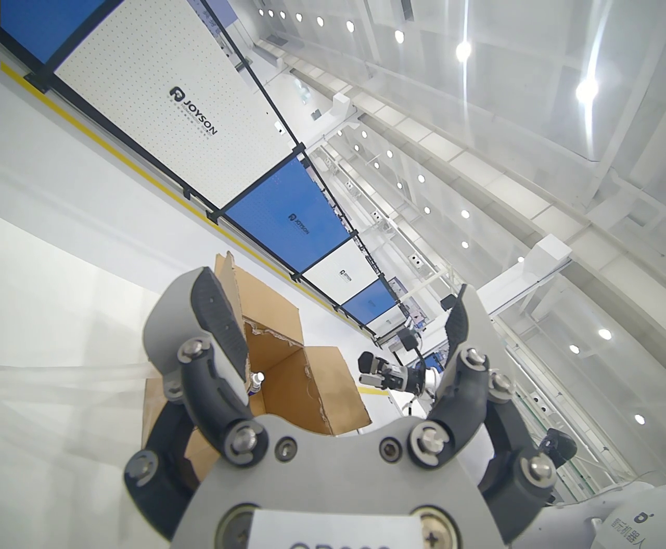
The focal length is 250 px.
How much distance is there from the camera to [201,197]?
2344mm

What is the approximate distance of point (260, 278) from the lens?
2.776 meters

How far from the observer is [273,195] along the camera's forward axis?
2.663m

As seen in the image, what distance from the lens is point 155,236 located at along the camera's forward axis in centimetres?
162.0

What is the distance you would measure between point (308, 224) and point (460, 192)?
19.809 feet

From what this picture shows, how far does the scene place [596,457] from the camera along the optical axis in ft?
18.396

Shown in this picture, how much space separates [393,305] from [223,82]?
5152mm

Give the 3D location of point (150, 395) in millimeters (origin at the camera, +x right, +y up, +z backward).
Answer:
(-310, -198, -390)

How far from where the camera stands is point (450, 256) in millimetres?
7741

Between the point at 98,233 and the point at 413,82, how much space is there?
8.172 m

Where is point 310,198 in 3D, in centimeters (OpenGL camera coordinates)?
(-32.4, 89.2, -289.5)

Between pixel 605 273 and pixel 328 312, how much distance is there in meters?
6.571

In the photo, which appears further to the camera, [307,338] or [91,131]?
[307,338]

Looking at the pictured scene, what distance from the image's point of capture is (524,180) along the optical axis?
248.17 inches

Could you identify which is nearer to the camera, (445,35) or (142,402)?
(142,402)

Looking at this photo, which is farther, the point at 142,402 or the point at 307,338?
the point at 307,338

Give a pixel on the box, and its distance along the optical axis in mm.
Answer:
(307, 373), 621 mm

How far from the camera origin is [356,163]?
8.793 m
